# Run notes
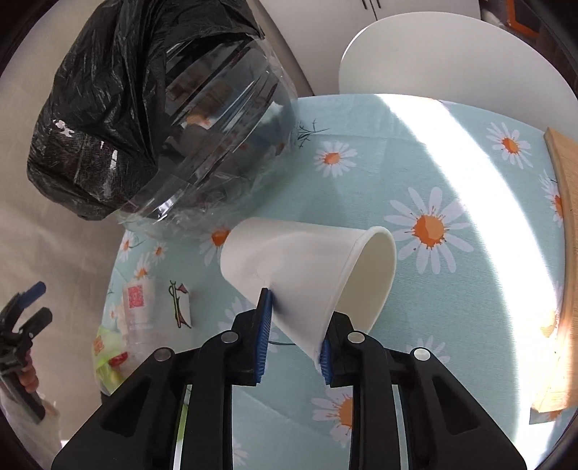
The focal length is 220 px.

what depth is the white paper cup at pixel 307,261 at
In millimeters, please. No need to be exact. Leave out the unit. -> 101
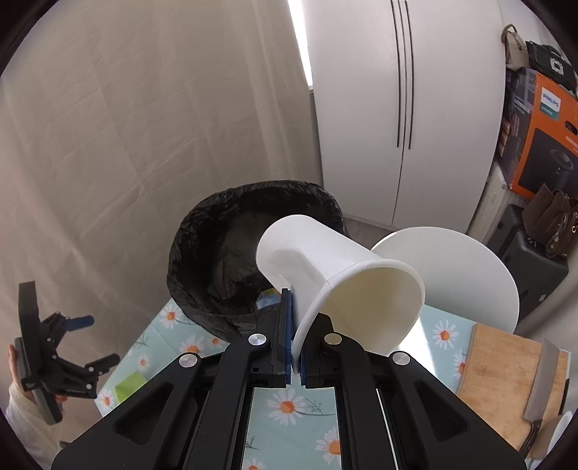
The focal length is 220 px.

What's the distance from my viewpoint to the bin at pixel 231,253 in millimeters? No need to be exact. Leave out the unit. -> 424
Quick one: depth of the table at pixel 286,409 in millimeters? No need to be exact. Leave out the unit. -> 269
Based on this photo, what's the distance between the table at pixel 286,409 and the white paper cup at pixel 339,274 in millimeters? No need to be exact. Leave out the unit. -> 313
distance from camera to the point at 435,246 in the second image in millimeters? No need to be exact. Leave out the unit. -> 372
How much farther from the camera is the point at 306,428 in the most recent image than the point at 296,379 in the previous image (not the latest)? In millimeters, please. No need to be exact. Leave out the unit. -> 103
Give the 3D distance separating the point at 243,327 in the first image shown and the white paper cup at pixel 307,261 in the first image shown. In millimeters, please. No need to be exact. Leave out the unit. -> 41
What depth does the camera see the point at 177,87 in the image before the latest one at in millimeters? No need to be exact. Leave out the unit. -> 77
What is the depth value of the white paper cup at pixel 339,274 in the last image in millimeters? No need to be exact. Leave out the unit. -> 77
